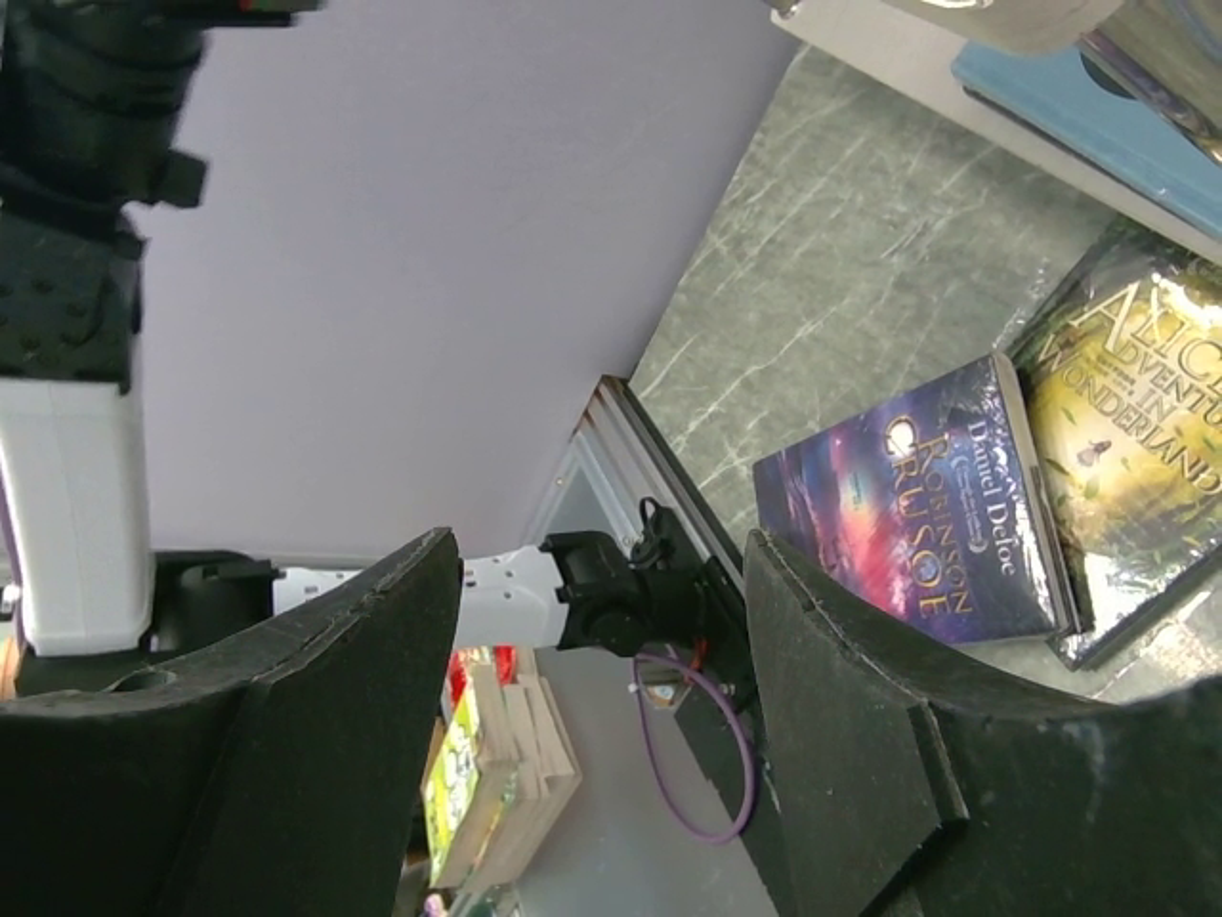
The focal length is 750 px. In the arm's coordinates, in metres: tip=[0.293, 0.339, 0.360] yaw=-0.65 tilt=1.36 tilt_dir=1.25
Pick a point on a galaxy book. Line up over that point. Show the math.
Galaxy book: at (919, 507)
Where the gripper would land: right of the image
Offset right in the image ≈ -0.141 m
Offset up in the image ≈ 0.076 m
Image right, in the arm's axes = (cos(yaw), sin(yaw)) = (cos(-0.65), sin(-0.65)) = (0.796, -0.605)
Image up, in the arm's axes = (-sin(yaw), cos(yaw)) = (0.605, 0.796)
Move = offset right × image right + offset up × image up = -0.141 × (0.796, -0.605) + 0.076 × (0.605, 0.796) = (-0.066, 0.146) m
New position = tip + move = (0.293, 0.339) + (-0.066, 0.146) = (0.227, 0.485) m
Length of the move = √((-0.066)² + 0.146²) = 0.160 m
Lined up to begin with (within 0.02 m)? 0.160 ≥ 0.02, so no
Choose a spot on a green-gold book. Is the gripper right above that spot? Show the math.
Green-gold book: at (1137, 438)
Where the gripper would land: right of the image
Offset right in the image ≈ -0.028 m
Offset up in the image ≈ 0.091 m
Image right, in the arm's axes = (cos(yaw), sin(yaw)) = (cos(-0.65), sin(-0.65)) = (0.796, -0.605)
Image up, in the arm's axes = (-sin(yaw), cos(yaw)) = (0.605, 0.796)
Move = offset right × image right + offset up × image up = -0.028 × (0.796, -0.605) + 0.091 × (0.605, 0.796) = (0.033, 0.089) m
New position = tip + move = (0.293, 0.339) + (0.033, 0.089) = (0.326, 0.428) m
Length of the move = √(0.033² + 0.089²) = 0.095 m
Lined up (within 0.02 m)? 0.095 ≥ 0.02, so no
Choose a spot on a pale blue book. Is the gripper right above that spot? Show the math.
Pale blue book: at (1129, 117)
Where the gripper would land: right of the image
Offset right in the image ≈ 0.027 m (as if seen from straight overhead; perspective puts the point's pixel left of the landing spot)
Offset up in the image ≈ 0.202 m
Image right, in the arm's axes = (cos(yaw), sin(yaw)) = (cos(-0.65), sin(-0.65)) = (0.796, -0.605)
Image up, in the arm's axes = (-sin(yaw), cos(yaw)) = (0.605, 0.796)
Move = offset right × image right + offset up × image up = 0.027 × (0.796, -0.605) + 0.202 × (0.605, 0.796) = (0.144, 0.144) m
New position = tip + move = (0.293, 0.339) + (0.144, 0.144) = (0.437, 0.483) m
Length of the move = √(0.144² + 0.144²) = 0.204 m
Lined up (within 0.02 m)? 0.204 ≥ 0.02, so no
